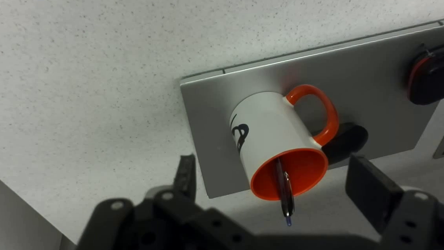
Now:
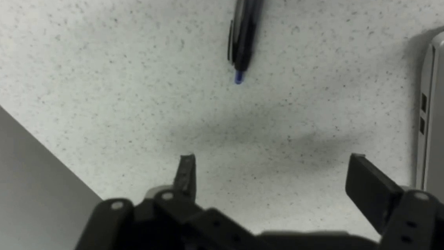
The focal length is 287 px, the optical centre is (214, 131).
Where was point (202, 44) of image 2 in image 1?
[59, 69]
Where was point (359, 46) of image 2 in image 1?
[150, 79]
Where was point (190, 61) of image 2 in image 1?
[52, 77]
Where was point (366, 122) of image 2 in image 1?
[163, 119]
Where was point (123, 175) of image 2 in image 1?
[2, 148]
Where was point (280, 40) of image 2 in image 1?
[106, 72]
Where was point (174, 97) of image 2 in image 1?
[42, 97]
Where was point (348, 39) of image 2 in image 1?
[144, 75]
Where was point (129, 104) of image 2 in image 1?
[9, 99]
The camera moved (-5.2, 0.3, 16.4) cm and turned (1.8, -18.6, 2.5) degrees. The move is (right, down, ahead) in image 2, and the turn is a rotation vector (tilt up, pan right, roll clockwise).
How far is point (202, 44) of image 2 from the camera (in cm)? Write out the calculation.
Match in image 1: (59, 69)
Lens distortion: small
Without the rotation = (59, 69) rotated by (-1.8, 18.6, -2.5) degrees = (163, 89)
Disparity in y = 89 − 44 = 45 px
Pixels from centre = 89 − 131 = -42 px
Depth = (focal length × move down − pixels from centre × move ahead) / disparity = (287 × 0.3 − (-42) × 16.4) / 45 = (86.1 − (-688.8)) / 45 = 774.9 / 45 = 17.2 cm
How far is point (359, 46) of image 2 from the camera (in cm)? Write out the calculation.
Match in image 1: (150, 79)
Lens distortion: small
Without the rotation = (150, 79) rotated by (-1.8, 18.6, -2.5) degrees = (242, 90)
Disparity in x = 242 − 359 = -117 px
Pixels from centre = 242 − 214 = 28 px
Depth = (focal length × move right − pixels from centre × move ahead) / disparity = (287 × (-5.2) − 28 × 16.4) / (-117) = (-1492.4 − 459.2) / (-117) = -1951.6 / (-117) = 16.7 cm
